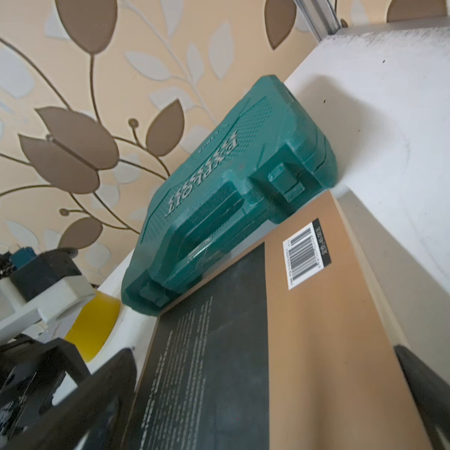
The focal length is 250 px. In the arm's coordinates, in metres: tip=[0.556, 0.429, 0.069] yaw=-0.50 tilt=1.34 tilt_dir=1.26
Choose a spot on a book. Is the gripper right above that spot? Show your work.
Book: pixel (300, 311)
Going straight down, the gripper lands at: (301, 384)
Error right in the picture ≈ 0.001 m
Error up in the picture ≈ 0.033 m
Picture right, in the arm's axes = (cos(yaw), sin(yaw)) = (cos(-0.50), sin(-0.50)) = (0.878, -0.479)
Picture up, in the arm's axes = (-sin(yaw), cos(yaw)) = (0.479, 0.878)
Move = error right × picture right + error up × picture up = 0.001 × (0.878, -0.479) + 0.033 × (0.479, 0.878) = (0.017, 0.028) m
Target = tip + move = (0.556, 0.429) + (0.017, 0.028) = (0.573, 0.457) m
Length of the move = √(0.017² + 0.028²) = 0.033 m
Lined up (within 0.02 m)? 0.033 ≥ 0.02, so no
